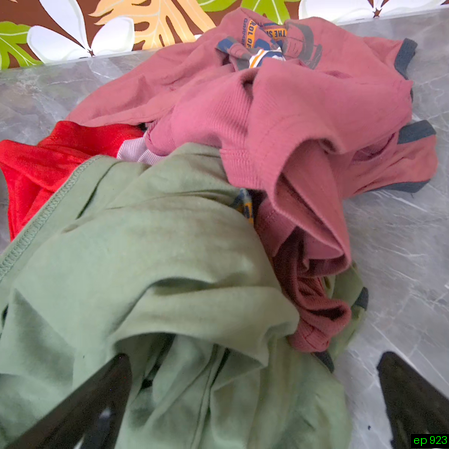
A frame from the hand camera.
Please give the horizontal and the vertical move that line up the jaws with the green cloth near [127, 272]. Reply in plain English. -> Needs 5.2cm left and 2.1cm up to point at the green cloth near [127, 272].
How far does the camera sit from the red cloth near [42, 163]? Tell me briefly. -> Looks like 21.3cm.
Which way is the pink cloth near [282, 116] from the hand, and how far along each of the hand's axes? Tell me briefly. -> Go 1.4cm right, 7.7cm up and 5.1cm forward.
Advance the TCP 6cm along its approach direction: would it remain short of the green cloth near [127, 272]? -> No.
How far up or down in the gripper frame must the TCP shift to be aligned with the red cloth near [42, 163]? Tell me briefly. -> About 3.4cm up.
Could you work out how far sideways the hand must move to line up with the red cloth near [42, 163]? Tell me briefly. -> It comes to 17.6cm left.
